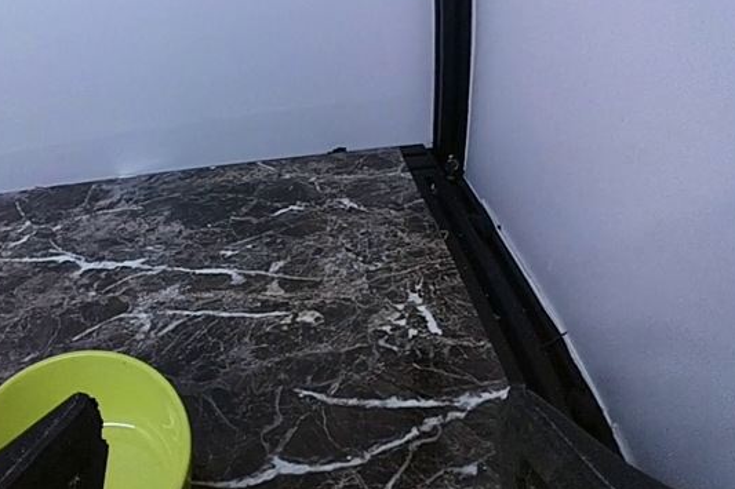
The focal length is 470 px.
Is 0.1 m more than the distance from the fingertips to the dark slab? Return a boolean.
false
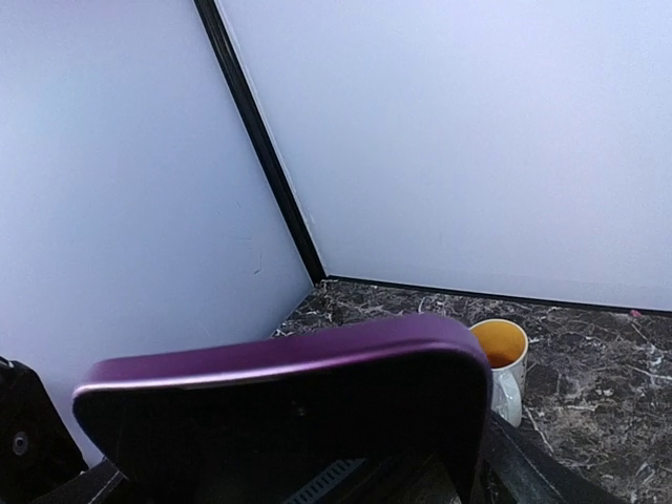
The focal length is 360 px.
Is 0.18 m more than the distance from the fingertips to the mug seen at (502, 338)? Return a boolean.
false
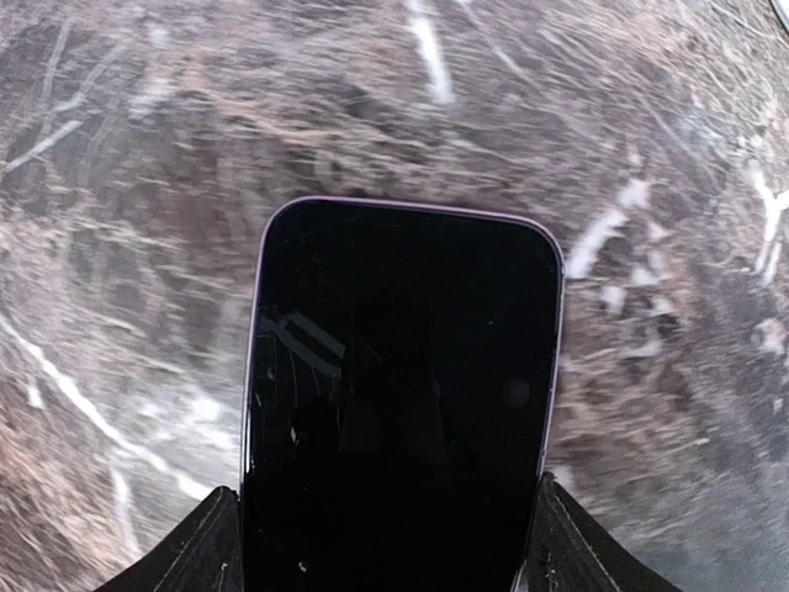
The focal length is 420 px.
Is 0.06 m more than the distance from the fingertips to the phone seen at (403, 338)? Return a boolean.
true
